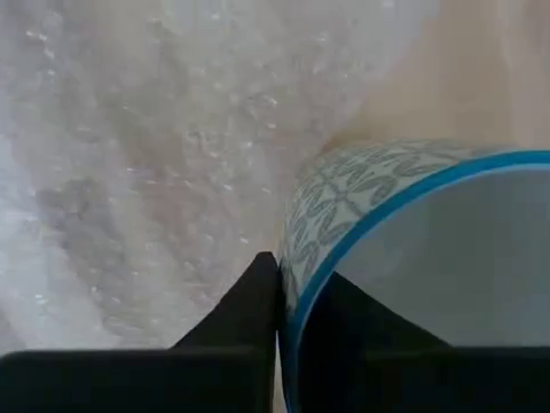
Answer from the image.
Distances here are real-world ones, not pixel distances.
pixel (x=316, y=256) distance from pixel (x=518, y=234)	7.8 cm.
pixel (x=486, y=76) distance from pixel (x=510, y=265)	9.4 cm.
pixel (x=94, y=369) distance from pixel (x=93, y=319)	17.2 cm.
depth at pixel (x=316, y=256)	7.4 cm.
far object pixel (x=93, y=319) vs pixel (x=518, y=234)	Pixel (x=93, y=319).
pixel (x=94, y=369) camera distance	3.3 cm.
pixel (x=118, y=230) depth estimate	17.2 cm.
